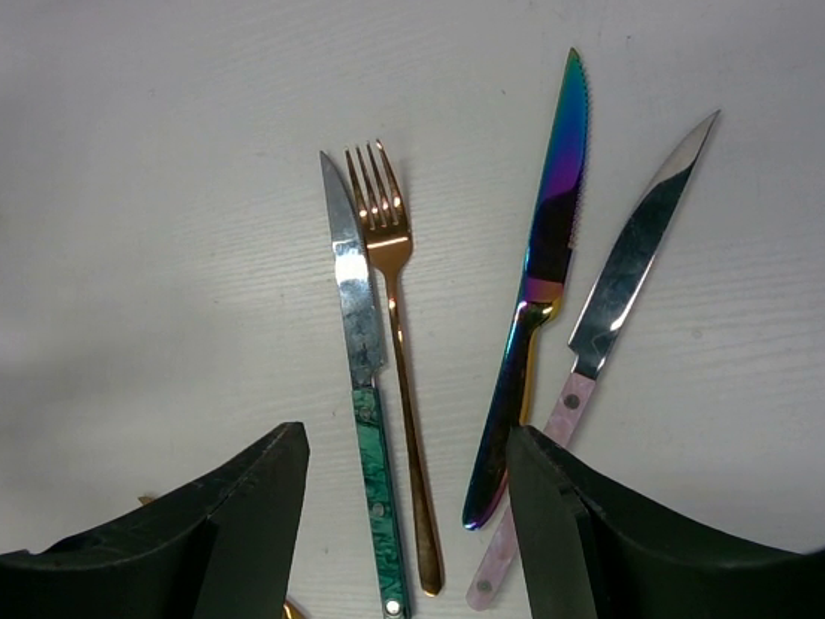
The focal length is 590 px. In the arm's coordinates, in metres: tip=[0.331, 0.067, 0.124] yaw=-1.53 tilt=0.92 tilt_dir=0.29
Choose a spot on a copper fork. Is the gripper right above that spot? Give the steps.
Copper fork: pixel (387, 230)
Spot straight below the gripper: (492, 406)
Error right in the image ~ -0.050 m
Error up in the image ~ 0.082 m
Image right, in the arm's axes = (cos(yaw), sin(yaw)) = (cos(-1.53), sin(-1.53)) = (0.041, -0.999)
Image up, in the arm's axes = (-sin(yaw), cos(yaw)) = (0.999, 0.041)
Move = error right * image right + error up * image up = -0.050 * (0.041, -0.999) + 0.082 * (0.999, 0.041) = (0.080, 0.053) m
Goal = tip + move = (0.331, 0.067) + (0.080, 0.053) = (0.411, 0.120) m
Distance to move = sqrt(0.080**2 + 0.053**2) = 0.096 m
Lined up (within 0.02 m)? 0.096 >= 0.02, so no
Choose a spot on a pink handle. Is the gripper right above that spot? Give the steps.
Pink handle: pixel (566, 415)
Spot straight below the gripper: (492, 406)
Error right in the image ~ 0.032 m
Error up in the image ~ -0.004 m
Image right, in the arm's axes = (cos(yaw), sin(yaw)) = (cos(-1.53), sin(-1.53)) = (0.041, -0.999)
Image up, in the arm's axes = (-sin(yaw), cos(yaw)) = (0.999, 0.041)
Move = error right * image right + error up * image up = 0.032 * (0.041, -0.999) + (-0.004) * (0.999, 0.041) = (-0.003, -0.032) m
Goal = tip + move = (0.331, 0.067) + (-0.003, -0.032) = (0.328, 0.035) m
Distance to move = sqrt((-0.003)**2 + (-0.032)**2) = 0.032 m
Lined up (within 0.02 m)? 0.032 >= 0.02, so no
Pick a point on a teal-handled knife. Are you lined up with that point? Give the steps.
Teal-handled knife: pixel (357, 300)
Spot straight below the gripper: (492, 406)
Error right in the image ~ -0.066 m
Error up in the image ~ 0.050 m
Image right, in the arm's axes = (cos(yaw), sin(yaw)) = (cos(-1.53), sin(-1.53)) = (0.041, -0.999)
Image up, in the arm's axes = (-sin(yaw), cos(yaw)) = (0.999, 0.041)
Move = error right * image right + error up * image up = -0.066 * (0.041, -0.999) + 0.050 * (0.999, 0.041) = (0.047, 0.068) m
Goal = tip + move = (0.331, 0.067) + (0.047, 0.068) = (0.378, 0.135) m
Distance to move = sqrt(0.047**2 + 0.068**2) = 0.083 m
Lined up (within 0.02 m)? 0.083 >= 0.02, so no
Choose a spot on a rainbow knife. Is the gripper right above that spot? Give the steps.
Rainbow knife: pixel (555, 208)
Spot straight below the gripper: (492, 406)
Error right in the image ~ 0.030 m
Error up in the image ~ 0.086 m
Image right, in the arm's axes = (cos(yaw), sin(yaw)) = (cos(-1.53), sin(-1.53)) = (0.041, -0.999)
Image up, in the arm's axes = (-sin(yaw), cos(yaw)) = (0.999, 0.041)
Move = error right * image right + error up * image up = 0.030 * (0.041, -0.999) + 0.086 * (0.999, 0.041) = (0.087, -0.026) m
Goal = tip + move = (0.331, 0.067) + (0.087, -0.026) = (0.418, 0.041) m
Distance to move = sqrt(0.087**2 + (-0.026)**2) = 0.091 m
Lined up (within 0.02 m)? 0.091 >= 0.02, so no
